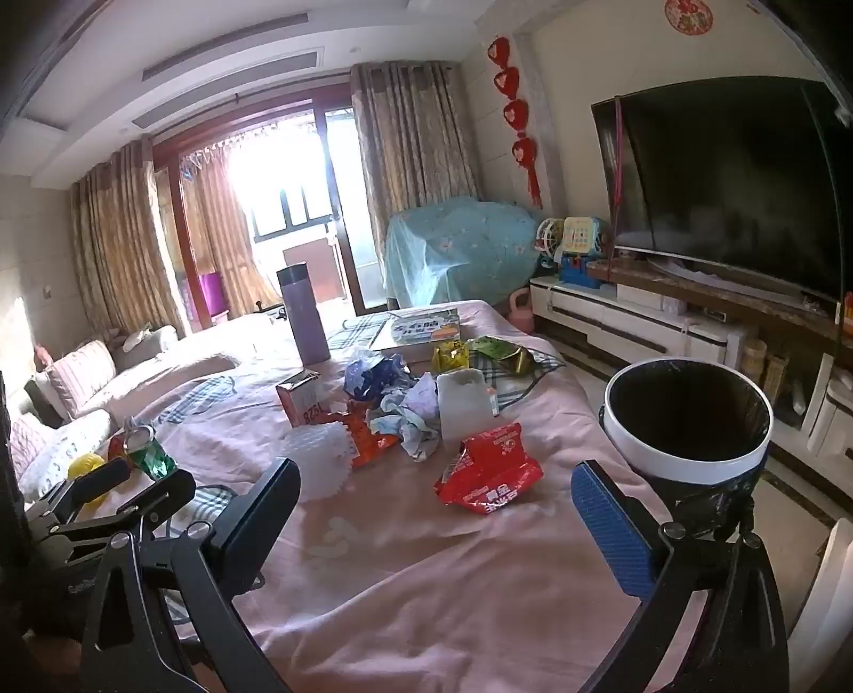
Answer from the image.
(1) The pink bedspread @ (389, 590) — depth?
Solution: The pink bedspread @ (389, 590) is at a depth of 19.1 centimeters.
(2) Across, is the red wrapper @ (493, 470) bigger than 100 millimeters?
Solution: no
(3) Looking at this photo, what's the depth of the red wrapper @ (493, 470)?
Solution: The depth of the red wrapper @ (493, 470) is 23.8 centimeters.
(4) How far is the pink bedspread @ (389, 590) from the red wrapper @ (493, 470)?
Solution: Taking depth into account, the pink bedspread @ (389, 590) and the red wrapper @ (493, 470) are 12.0 centimeters apart.
